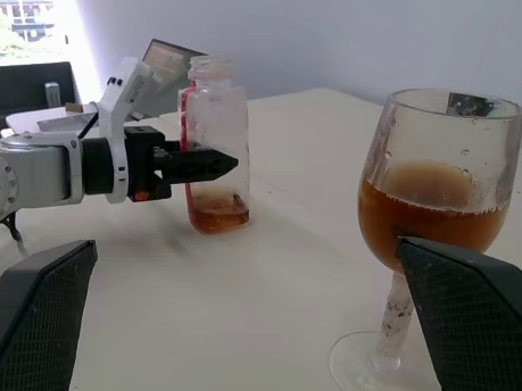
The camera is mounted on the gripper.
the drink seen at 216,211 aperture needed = 56 mm
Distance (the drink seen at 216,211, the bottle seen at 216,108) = 94 mm
